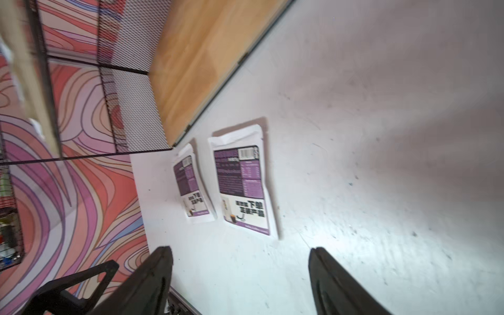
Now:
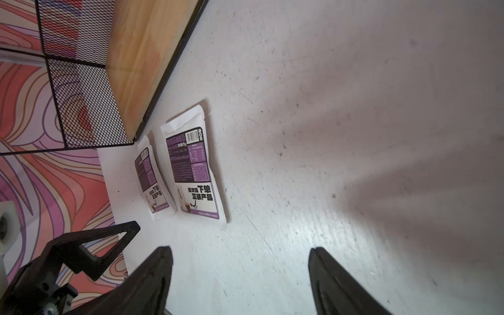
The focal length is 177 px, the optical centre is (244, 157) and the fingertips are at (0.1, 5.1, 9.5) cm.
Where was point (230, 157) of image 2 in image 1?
[288, 177]
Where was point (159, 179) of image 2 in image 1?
[200, 187]
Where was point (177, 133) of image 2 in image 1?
[229, 147]
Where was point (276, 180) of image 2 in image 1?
[342, 208]
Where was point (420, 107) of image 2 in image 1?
out of view
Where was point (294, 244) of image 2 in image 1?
[358, 273]
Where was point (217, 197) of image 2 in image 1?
[270, 215]
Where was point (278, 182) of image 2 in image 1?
[344, 210]
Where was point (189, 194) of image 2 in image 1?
[237, 206]
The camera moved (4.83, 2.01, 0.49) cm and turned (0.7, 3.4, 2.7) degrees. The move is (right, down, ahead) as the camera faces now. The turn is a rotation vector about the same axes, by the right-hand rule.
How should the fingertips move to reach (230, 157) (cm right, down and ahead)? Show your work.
Same point in image 1: (288, 177)
Lens distortion: small
Without the rotation = (288, 177) rotated by (-0.7, -3.4, -2.7) degrees = (278, 177)
Shift in x = 278 - 230 = 48 px
Pixels from centre = 278 - 244 = 34 px
Depth = (focal length · move right - pixels from centre · move ahead) / shift = (177 · 4.83 - 34 · 0.49) / 48 = (854.91 - 16.66) / 48 = 838.25 / 48 = 17.5 cm
Right of the camera = (x - centre x) · depth / focal length = (230 - 244) · 17.5 / 177 = -1.4 cm
Down from the camera = (y - centre y) · depth / focal length = (157 - 157) · 17.5 / 177 = 0.0 cm
From the fingertips = (right, down, depth) - fingertips = (-1.4, 0.0, 17.5) - (0.1, 5.1, 9.5) = (-1.5, -5.1, 8.0) cm
Would closing now pinch that exact spot? no
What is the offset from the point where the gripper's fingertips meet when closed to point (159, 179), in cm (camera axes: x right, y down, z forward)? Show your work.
Same point in image 1: (200, 187)
Lens distortion: small
Without the rotation = (200, 187) rotated by (-0.7, -3.4, -2.7) degrees = (190, 192)
Shift in x = 190 - 159 = 31 px
Pixels from centre = 190 - 244 = -54 px
Depth = (focal length · move right - pixels from centre · move ahead) / shift = (177 · 4.83 - (-54) · 0.49) / 31 = (854.91 - (-26.46)) / 31 = 881.37 / 31 = 28.4 cm
Right of the camera = (x - centre x) · depth / focal length = (159 - 244) · 28.4 / 177 = -13.6 cm
Down from the camera = (y - centre y) · depth / focal length = (179 - 157) · 28.4 / 177 = 3.5 cm
From the fingertips = (right, down, depth) - fingertips = (-13.6, 3.5, 28.4) - (0.1, 5.1, 9.5) = (-13.7, -1.6, 18.9) cm
Would closing now pinch that exact spot? no
